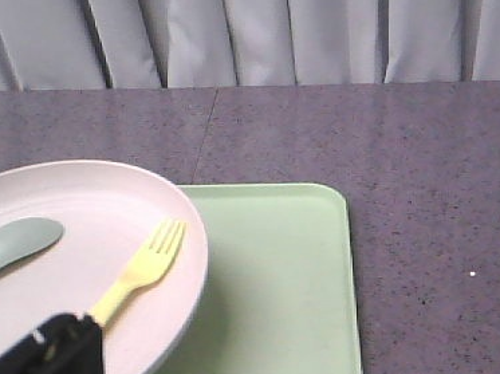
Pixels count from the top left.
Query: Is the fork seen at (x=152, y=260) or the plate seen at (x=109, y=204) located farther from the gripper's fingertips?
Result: The plate
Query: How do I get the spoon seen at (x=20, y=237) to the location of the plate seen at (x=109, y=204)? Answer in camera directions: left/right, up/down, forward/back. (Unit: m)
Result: Right: 0.059 m / up: 0.024 m / forward: 0.025 m
